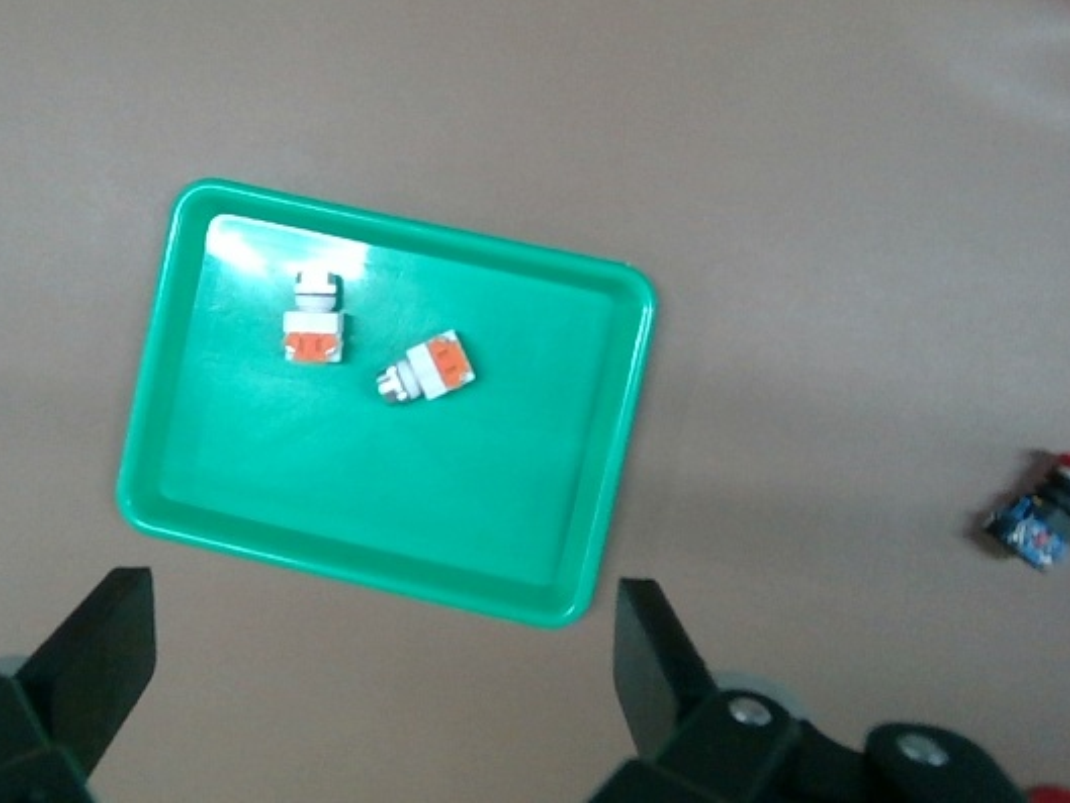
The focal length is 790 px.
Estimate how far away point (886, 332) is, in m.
0.541
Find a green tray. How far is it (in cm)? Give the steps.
Pixel: (168, 437)
Endpoints: (144, 354), (623, 453)
Apparent size = sqrt((623 - 144)**2 + (453 - 354)**2) = 489 px
Real size ~ 33.5 cm
Distance = focal length * real size / apparent size = 790 * 33.5 / 489 = 54.1 cm
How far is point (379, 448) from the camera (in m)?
0.560
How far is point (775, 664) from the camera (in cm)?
55.2
